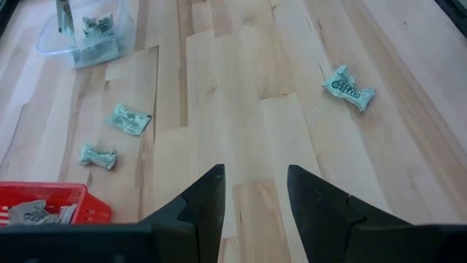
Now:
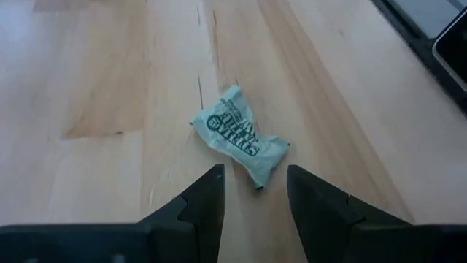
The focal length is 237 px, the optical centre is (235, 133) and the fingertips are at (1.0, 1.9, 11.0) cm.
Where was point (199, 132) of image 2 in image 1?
[329, 89]
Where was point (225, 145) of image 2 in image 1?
[342, 94]
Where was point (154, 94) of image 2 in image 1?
[296, 73]
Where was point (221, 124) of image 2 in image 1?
[339, 85]
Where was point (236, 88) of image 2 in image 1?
[344, 66]
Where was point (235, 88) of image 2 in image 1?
[343, 66]
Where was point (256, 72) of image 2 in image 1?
[351, 56]
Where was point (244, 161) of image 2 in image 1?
[353, 100]
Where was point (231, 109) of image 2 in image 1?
[343, 77]
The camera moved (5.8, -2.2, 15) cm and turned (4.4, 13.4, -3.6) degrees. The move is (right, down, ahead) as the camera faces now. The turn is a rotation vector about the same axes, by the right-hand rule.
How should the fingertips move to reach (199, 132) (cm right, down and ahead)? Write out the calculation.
In image 1: (329, 89)
Lens distortion: small
With the camera's turn undone = (329, 89) rotated by (-4.4, -13.4, 3.6) degrees = (270, 114)
Parallax in x = 270 − 199 = 71 px
Pixels from centre = 270 − 235 = 35 px
Depth = (focal length × move right − pixels from centre × move ahead) ÷ parallax = (237 × 5.8 − 35 × 15) ÷ 71 = (1374.6 − 525) ÷ 71 = 849.6 ÷ 71 = 12.0 cm
Right of the camera = (x − centre x) × depth ÷ focal length = (199 − 235) × 12.0 ÷ 237 = -1.8 cm
Down from the camera = (y − centre y) × depth ÷ focal length = (132 − 133) × 12.0 ÷ 237 = -0.1 cm
Offset = (right, down, depth) − fingertips = (-1.8, -0.1, 12.0) − (1.0, 1.9, 11.0) = (-2.8, -2.0, 1.0) cm
Is that point where the fingertips would close? no
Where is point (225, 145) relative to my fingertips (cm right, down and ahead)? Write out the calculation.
In image 1: (342, 94)
Lens distortion: small
With the camera's turn undone = (342, 94) rotated by (-4.4, -13.4, 3.6) degrees = (282, 119)
Parallax in x = 282 − 225 = 57 px
Pixels from centre = 282 − 235 = 47 px
Depth = (focal length × move right − pixels from centre × move ahead) ÷ parallax = (237 × 5.8 − 47 × 15) ÷ 57 = (1374.6 − 705) ÷ 57 = 669.6 ÷ 57 = 11.7 cm
Right of the camera = (x − centre x) × depth ÷ focal length = (225 − 235) × 11.7 ÷ 237 = -0.5 cm
Down from the camera = (y − centre y) × depth ÷ focal length = (145 − 133) × 11.7 ÷ 237 = 0.6 cm
Offset = (right, down, depth) − fingertips = (-0.5, 0.6, 11.7) − (1.0, 1.9, 11.0) = (-1.5, -1.3, 0.7) cm
Is that point where the fingertips would close? maybe
